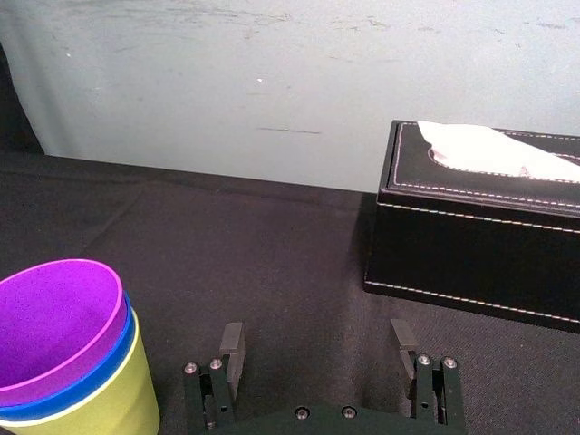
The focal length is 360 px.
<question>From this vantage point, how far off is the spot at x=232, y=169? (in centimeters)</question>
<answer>74.6cm</answer>
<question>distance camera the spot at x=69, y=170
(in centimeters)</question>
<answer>45.8cm</answer>
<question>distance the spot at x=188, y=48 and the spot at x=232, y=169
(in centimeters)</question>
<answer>23.7cm</answer>
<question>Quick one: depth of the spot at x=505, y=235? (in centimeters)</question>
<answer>22.1cm</answer>
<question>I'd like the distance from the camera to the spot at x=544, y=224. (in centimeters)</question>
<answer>21.0cm</answer>
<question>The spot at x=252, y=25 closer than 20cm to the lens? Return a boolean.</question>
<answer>false</answer>
